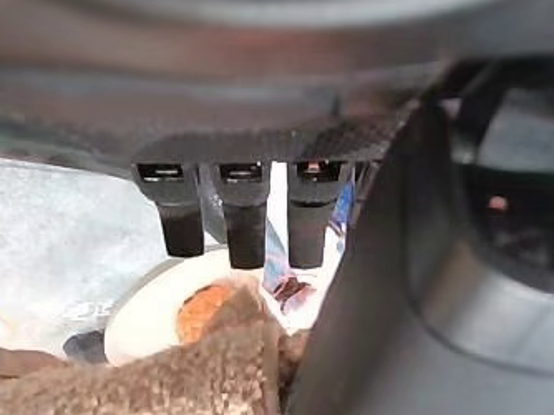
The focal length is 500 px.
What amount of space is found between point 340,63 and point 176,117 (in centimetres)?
2.3

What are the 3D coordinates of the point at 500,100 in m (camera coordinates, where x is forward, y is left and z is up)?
(0.053, -0.022, 0.010)

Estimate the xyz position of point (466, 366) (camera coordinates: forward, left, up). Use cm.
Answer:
(5.6, -2.2, -1.8)

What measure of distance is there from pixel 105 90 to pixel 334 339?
4.6cm

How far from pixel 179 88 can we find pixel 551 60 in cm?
3.9

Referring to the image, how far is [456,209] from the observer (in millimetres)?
53

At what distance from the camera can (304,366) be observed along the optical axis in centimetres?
8.8

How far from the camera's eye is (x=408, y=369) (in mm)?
60

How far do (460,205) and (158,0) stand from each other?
0.116 feet

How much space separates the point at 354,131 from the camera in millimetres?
74

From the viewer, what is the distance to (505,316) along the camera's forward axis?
2.04 inches

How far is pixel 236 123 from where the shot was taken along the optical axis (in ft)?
0.227

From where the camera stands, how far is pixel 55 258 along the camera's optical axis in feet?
3.014

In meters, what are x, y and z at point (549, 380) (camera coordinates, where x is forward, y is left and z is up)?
(0.056, -0.032, -0.020)

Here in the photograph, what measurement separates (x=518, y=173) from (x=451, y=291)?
0.56 inches

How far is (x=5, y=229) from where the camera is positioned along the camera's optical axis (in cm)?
82.4

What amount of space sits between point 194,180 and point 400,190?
0.246ft

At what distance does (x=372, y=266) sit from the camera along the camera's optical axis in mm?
63
